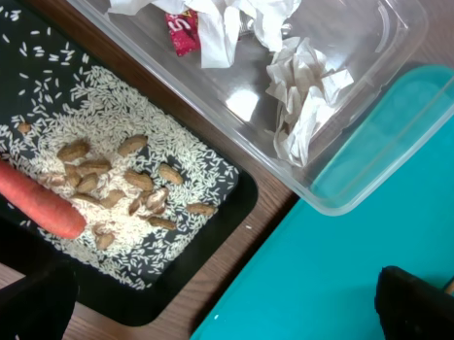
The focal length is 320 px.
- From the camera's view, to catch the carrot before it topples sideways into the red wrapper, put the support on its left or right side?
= right
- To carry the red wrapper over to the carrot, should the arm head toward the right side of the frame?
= no
